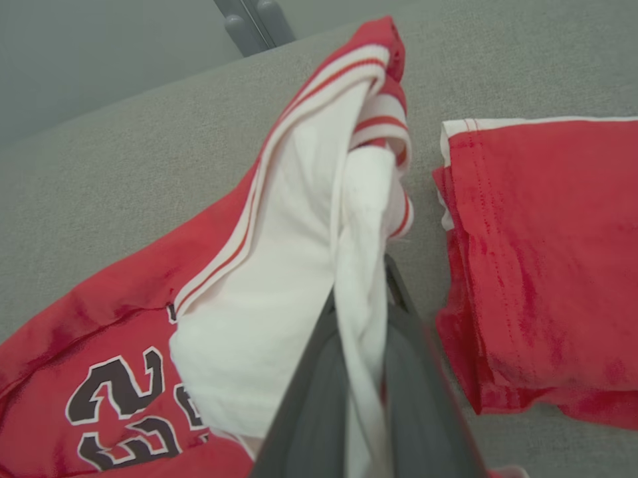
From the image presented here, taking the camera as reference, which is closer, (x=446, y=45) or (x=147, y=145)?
(x=446, y=45)

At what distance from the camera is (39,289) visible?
29.6 centimetres

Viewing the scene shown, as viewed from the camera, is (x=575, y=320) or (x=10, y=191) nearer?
(x=575, y=320)

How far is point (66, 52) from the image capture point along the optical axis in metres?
0.603

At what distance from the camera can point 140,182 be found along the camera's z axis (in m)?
0.287

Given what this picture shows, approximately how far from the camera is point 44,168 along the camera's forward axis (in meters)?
0.354

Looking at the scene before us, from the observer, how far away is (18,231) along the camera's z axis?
33.4cm

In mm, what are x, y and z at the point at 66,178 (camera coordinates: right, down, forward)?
(-242, -58, 333)

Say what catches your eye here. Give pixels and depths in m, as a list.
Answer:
- folded red garment (595, 265): 0.114 m

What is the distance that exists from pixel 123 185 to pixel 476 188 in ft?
0.926

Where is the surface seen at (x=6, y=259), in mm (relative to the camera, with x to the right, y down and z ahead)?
(-294, 19, 327)

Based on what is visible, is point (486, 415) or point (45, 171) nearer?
point (486, 415)

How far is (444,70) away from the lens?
225 millimetres

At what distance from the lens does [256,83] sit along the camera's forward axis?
0.280m

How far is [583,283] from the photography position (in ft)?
0.374

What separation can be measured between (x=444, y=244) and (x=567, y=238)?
7.0 centimetres

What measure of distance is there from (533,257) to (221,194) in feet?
0.681

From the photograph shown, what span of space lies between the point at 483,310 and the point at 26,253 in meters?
0.383
